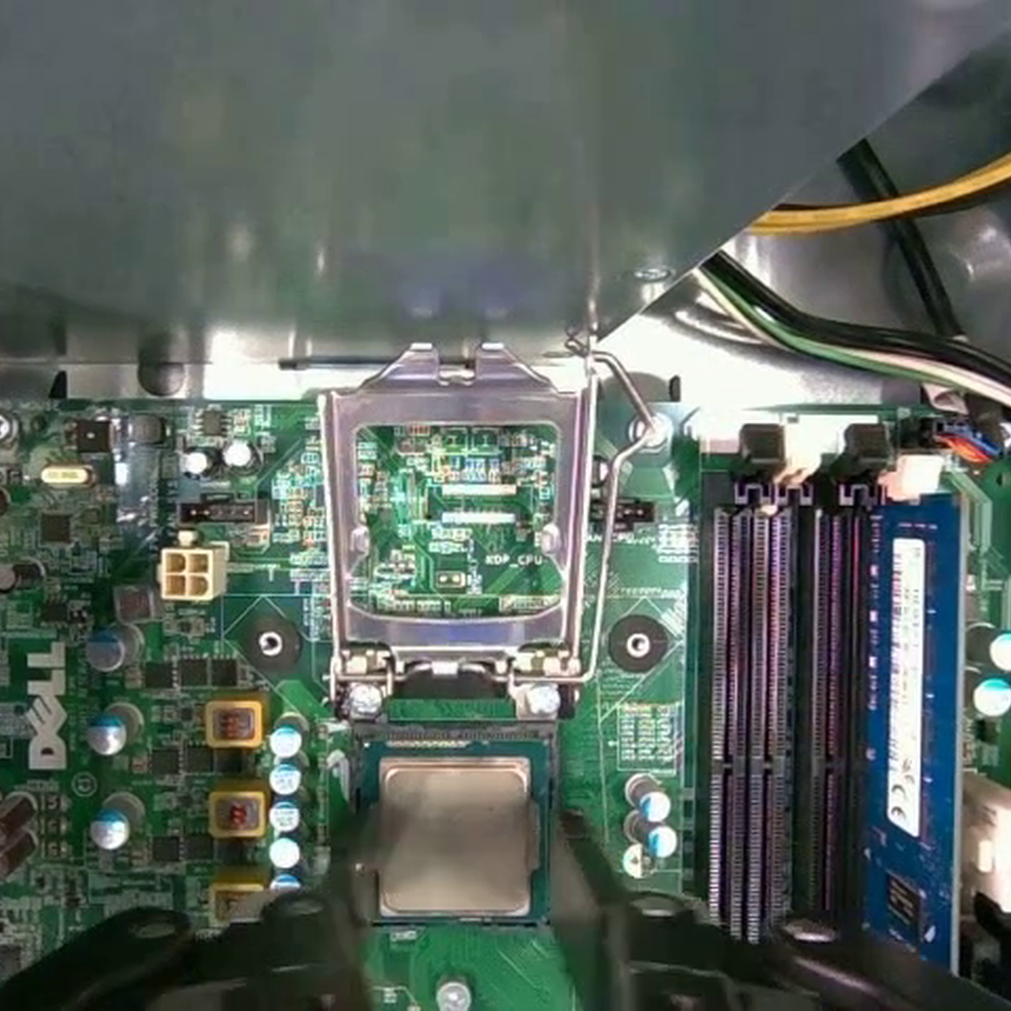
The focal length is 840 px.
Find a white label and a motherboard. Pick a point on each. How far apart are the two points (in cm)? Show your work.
White label: at (908, 552), depth ≈ 15.1 cm
Motherboard: at (123, 721), depth ≈ 16.9 cm
Difference across the image ≈ 15.4 cm
Depth difference = 16.9 − 15.1 = 1.8 cm
Total distance = √(difference across the image² + depth difference²) = √(15.4² + 1.8²) = 15.5 cm
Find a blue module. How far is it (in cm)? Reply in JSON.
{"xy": [913, 738], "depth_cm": 14.9}
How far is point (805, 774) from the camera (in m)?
0.168
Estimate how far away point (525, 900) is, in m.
0.170
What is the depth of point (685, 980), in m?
0.089
